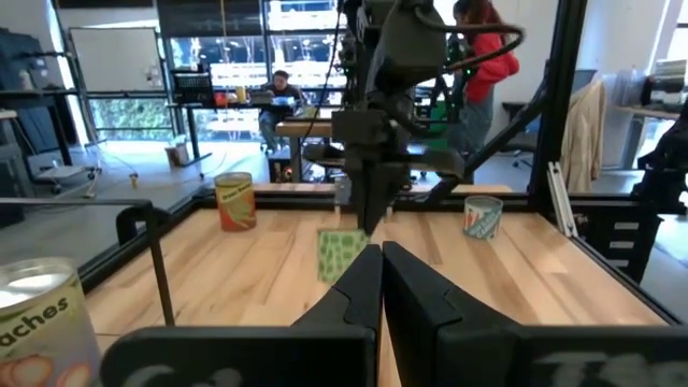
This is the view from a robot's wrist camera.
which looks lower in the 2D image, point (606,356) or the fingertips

In the 2D image, point (606,356) appears lower than the fingertips.

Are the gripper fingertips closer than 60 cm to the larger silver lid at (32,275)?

yes

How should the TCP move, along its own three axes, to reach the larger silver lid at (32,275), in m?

It's 0.231 m left, 0.079 m down and 0.111 m forward in the gripper's frame.

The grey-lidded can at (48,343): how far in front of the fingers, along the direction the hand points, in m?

0.084 m more.

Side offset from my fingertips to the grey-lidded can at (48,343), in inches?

Around 8.2 in left.

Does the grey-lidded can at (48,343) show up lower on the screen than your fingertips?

Yes.

